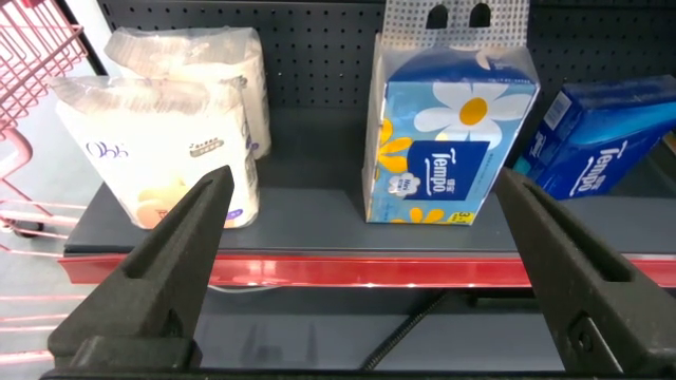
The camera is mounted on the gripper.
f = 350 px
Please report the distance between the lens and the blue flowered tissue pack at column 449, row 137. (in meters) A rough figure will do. ~0.33 m
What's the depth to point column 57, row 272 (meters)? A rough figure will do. ~0.89 m
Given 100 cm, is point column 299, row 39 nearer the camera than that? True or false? True
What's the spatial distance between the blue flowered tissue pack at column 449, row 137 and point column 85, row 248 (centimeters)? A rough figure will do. ~42 cm
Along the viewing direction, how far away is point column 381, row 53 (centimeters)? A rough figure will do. ~31 cm
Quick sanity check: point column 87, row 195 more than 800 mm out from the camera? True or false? True
